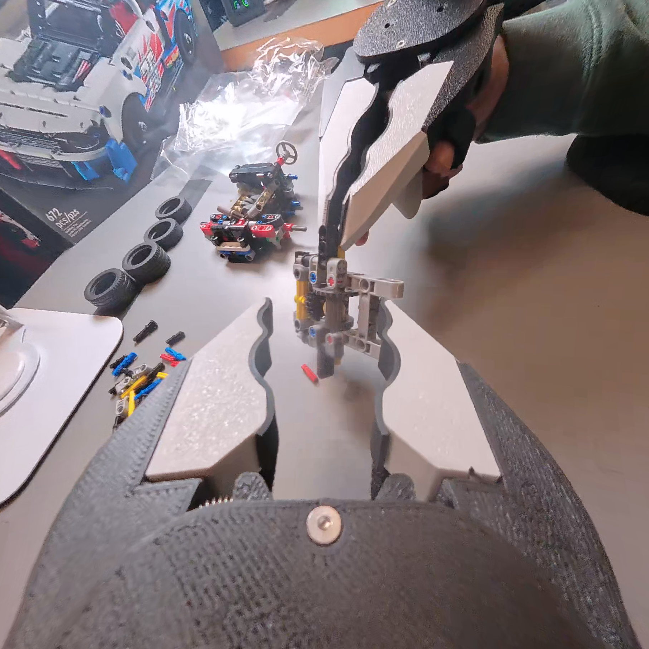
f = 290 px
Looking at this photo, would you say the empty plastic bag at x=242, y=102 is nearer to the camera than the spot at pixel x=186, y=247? no
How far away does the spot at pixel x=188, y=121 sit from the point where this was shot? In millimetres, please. about 402 mm
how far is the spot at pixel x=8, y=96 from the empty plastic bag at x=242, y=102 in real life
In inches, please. about 9.9 in
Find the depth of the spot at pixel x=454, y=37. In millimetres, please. about 146 mm
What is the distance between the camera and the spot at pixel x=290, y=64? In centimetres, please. about 42.1 cm
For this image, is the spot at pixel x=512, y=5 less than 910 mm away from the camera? yes
